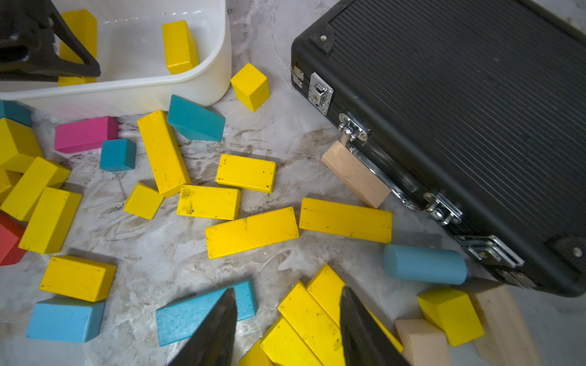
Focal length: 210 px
- Would rotating the camera to the left push the small teal cube at (119, 150) further from the centre of view?
- No.
- Slicing the image top to bottom at a point between the small teal cube at (119, 150) and the yellow bar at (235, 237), would the small teal cube at (119, 150) be in the left or right half?
- Left.
- Bucketing x into two bins where bin 0 is the left half, which does the yellow block at (168, 164) fall in, column 0 or column 1?
- Column 0.
- If the screen darkens row by row starting at the bottom, which of the yellow block at (168, 164) or the yellow bar goes dark first?
- The yellow bar.
